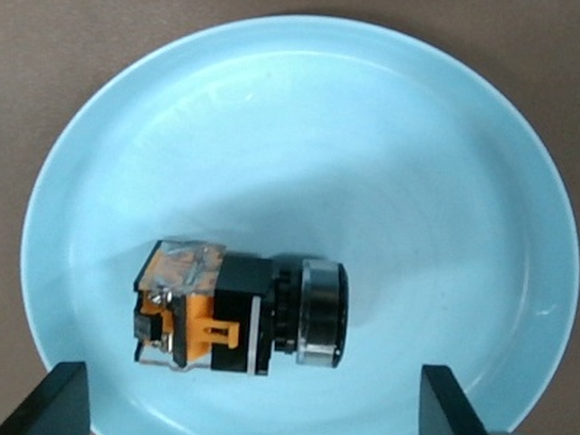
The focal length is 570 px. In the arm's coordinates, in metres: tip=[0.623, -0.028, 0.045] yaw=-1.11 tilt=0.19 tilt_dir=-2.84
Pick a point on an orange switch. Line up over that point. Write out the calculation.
Orange switch: pixel (242, 313)
Going straight down, the gripper lands at: (257, 374)
Gap right in the picture ≈ -0.004 m
Gap up in the picture ≈ 0.021 m
Picture right, in the arm's axes = (cos(yaw), sin(yaw)) = (cos(-1.11), sin(-1.11)) = (0.445, -0.896)
Picture up, in the arm's axes = (-sin(yaw), cos(yaw)) = (0.896, 0.445)
Move = gap right × picture right + gap up × picture up = -0.004 × (0.445, -0.896) + 0.021 × (0.896, 0.445) = (0.017, 0.013) m
New position = tip + move = (0.623, -0.028) + (0.017, 0.013) = (0.640, -0.015) m
Length of the move = √(0.017² + 0.013²) = 0.021 m
Lined up to begin with (within 0.02 m)? 0.021 ≥ 0.02, so no
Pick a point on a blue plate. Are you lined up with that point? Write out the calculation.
Blue plate: pixel (460, 191)
Going straight down, the gripper lands at: (257, 374)
Gap right in the picture ≈ 0.067 m
Gap up in the picture ≈ 0.049 m
Picture right, in the arm's axes = (cos(yaw), sin(yaw)) = (cos(-1.11), sin(-1.11)) = (0.445, -0.896)
Picture up, in the arm's axes = (-sin(yaw), cos(yaw)) = (0.896, 0.445)
Move = gap right × picture right + gap up × picture up = 0.067 × (0.445, -0.896) + 0.049 × (0.896, 0.445) = (0.074, -0.038) m
New position = tip + move = (0.623, -0.028) + (0.074, -0.038) = (0.697, -0.066) m
Length of the move = √(0.074² + (-0.038)²) = 0.083 m
Lined up (within 0.02 m)? 0.083 ≥ 0.02, so no
